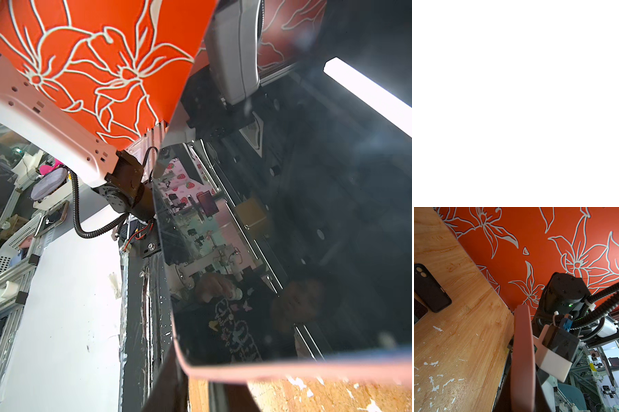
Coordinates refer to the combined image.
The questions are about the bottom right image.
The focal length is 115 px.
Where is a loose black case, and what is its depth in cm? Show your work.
Location: (423, 286)
Edges: (416, 293), (434, 277)
Span in the image = √((434 − 416)² + (293 − 277)²) = 24 px
True span ≈ 7.7 cm
Distance from the camera = focal length × true span / span in the image = 115 × 7.7 / 24 = 36.9 cm
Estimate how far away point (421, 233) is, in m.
0.427
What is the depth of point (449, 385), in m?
0.312
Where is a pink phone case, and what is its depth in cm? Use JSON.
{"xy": [523, 357], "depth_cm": 6.4}
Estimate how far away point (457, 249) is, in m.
0.554
